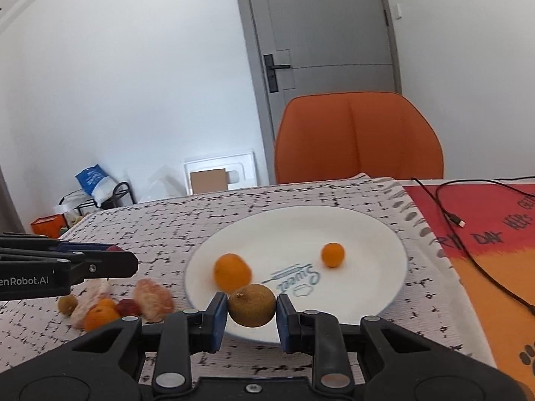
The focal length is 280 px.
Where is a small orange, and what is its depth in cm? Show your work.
Pixel: (332, 255)
Opposite edges: (333, 242), (333, 268)
Apparent size = 268 - 242 = 26 px
True size ≈ 2.6 cm
Distance = focal length · true size / apparent size = 280 · 2.6 / 26 = 28.0 cm
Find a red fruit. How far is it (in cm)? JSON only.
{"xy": [128, 307], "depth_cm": 25.6}
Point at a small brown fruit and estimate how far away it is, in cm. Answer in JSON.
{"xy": [68, 304], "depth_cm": 27.2}
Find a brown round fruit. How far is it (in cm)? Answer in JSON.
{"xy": [251, 309], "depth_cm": 12.4}
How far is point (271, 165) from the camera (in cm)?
172.5
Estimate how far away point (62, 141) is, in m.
1.810
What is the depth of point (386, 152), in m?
0.707
